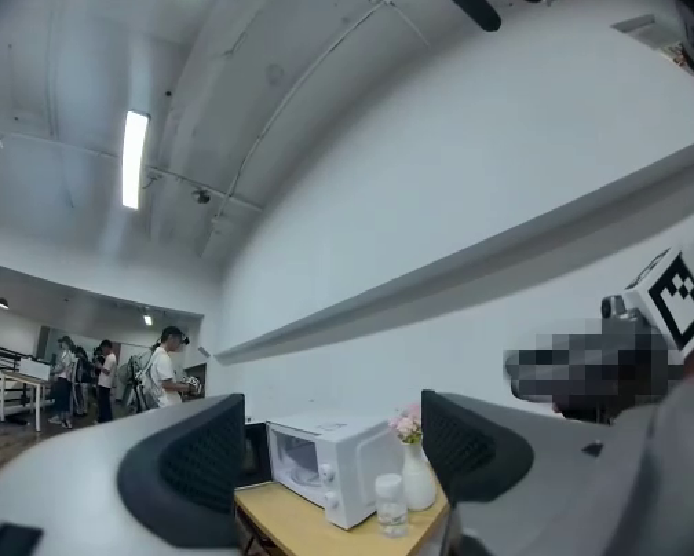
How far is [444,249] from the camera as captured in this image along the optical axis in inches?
27.05

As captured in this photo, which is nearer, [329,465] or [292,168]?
[329,465]

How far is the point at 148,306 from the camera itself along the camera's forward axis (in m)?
2.280

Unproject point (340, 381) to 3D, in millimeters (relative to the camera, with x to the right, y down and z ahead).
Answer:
(-30, 568, 1051)

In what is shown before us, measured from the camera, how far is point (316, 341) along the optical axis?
50.35 inches

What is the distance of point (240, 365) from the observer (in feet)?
6.921

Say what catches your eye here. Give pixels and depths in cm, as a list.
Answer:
- microwave (320, 464): 39.4 cm

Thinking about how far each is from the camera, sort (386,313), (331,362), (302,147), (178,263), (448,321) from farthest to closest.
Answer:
(178,263) → (302,147) → (331,362) → (386,313) → (448,321)

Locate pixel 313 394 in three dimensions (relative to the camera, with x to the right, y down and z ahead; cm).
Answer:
(-20.6, 73.0, 117.2)

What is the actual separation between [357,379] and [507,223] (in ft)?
3.028

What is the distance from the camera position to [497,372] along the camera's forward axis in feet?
1.932

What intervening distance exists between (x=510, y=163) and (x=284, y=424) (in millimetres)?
1169

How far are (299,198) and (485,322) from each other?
1.544m

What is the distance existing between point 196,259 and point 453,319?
12.202ft

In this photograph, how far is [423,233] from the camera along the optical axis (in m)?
0.764

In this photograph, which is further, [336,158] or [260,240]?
[260,240]

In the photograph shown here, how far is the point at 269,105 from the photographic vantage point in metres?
1.526

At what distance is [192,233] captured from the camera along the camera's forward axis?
269.8 centimetres
